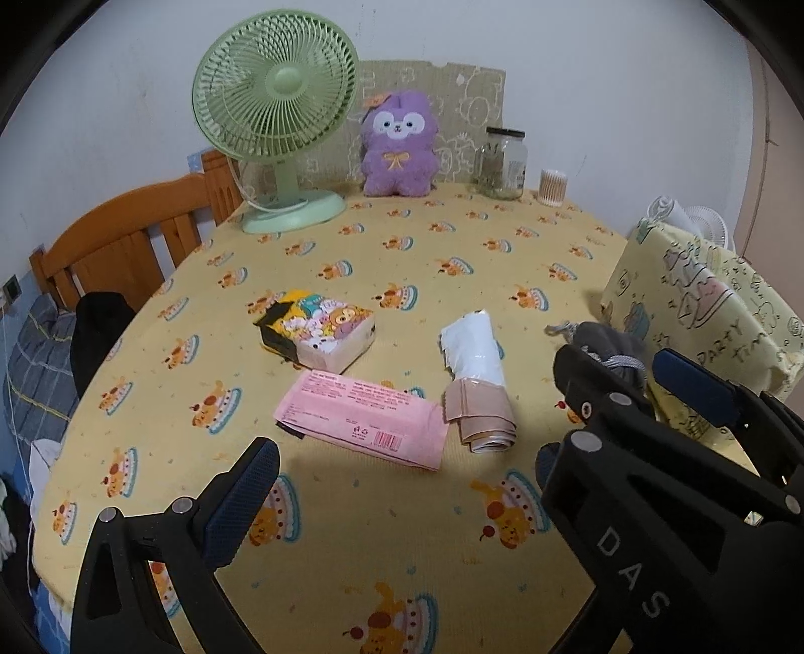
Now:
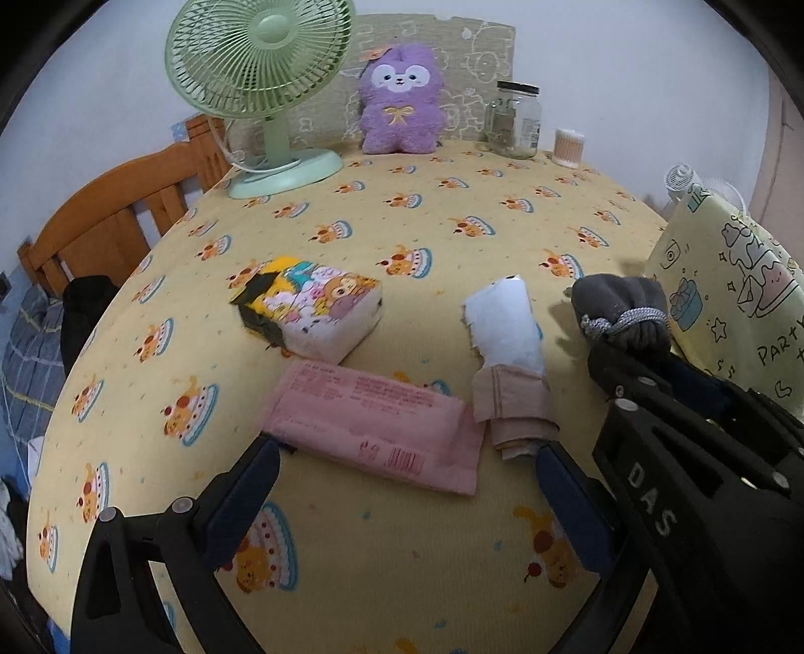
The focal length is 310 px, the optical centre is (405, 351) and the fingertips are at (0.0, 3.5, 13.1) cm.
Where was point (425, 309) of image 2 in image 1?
[409, 334]
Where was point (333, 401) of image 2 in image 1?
[334, 399]
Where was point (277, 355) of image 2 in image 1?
[290, 368]
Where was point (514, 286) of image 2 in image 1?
[481, 318]
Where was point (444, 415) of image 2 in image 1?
[418, 410]
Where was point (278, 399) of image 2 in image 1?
[291, 398]
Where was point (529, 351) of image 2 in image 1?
[492, 368]
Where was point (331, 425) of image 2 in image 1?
[332, 415]
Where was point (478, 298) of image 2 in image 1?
[452, 328]
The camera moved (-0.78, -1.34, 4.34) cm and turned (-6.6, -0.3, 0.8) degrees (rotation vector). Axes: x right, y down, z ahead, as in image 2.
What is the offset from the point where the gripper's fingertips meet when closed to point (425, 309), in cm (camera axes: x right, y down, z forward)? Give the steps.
Same point in image 1: (409, 334)
Lens distortion: small
Without the rotation = (409, 334) rotated by (6.6, 0.3, -0.8) degrees = (410, 298)
Shift in x = 410 - 425 = -15 px
Pixels from centre = 410 - 405 = 5 px
Depth = (focal length * move right - pixels from centre * move ahead) / shift = (310 * (-0.78) - 5 * 4.34) / (-15) = (-241.8 - 21.7) / (-15) = -263.5 / (-15) = 17.6 cm
Right of the camera = (x - centre x) * depth / focal length = (425 - 405) * 17.6 / 310 = 1.1 cm
Down from the camera = (y - centre y) * depth / focal length = (309 - 351) * 17.6 / 310 = -2.4 cm
Offset = (right, down, depth) - fingertips = (1.1, -2.4, 17.6) - (0.0, 3.5, 13.1) = (1.1, -5.9, 4.5) cm
Between the fingers? no
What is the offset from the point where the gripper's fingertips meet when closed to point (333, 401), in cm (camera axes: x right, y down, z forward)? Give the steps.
Same point in image 1: (334, 399)
Lens distortion: small
Without the rotation = (334, 399) rotated by (6.6, 0.3, -0.8) degrees = (337, 364)
Shift in y = 364 - 401 = -37 px
Pixels from centre = 364 - 351 = 13 px
Depth = (focal length * move down - pixels from centre * move ahead) / shift = (310 * (-1.34) - 13 * 4.34) / (-37) = (-415.4 - 56.42) / (-37) = -471.82 / (-37) = 12.8 cm
Right of the camera = (x - centre x) * depth / focal length = (333 - 405) * 12.8 / 310 = -3.0 cm
Down from the camera = (y - centre y) * depth / focal length = (401 - 351) * 12.8 / 310 = 2.1 cm
Offset = (right, down, depth) - fingertips = (-3.0, 2.1, 12.8) - (0.0, 3.5, 13.1) = (-3.0, -1.4, -0.3) cm
Between the fingers? maybe
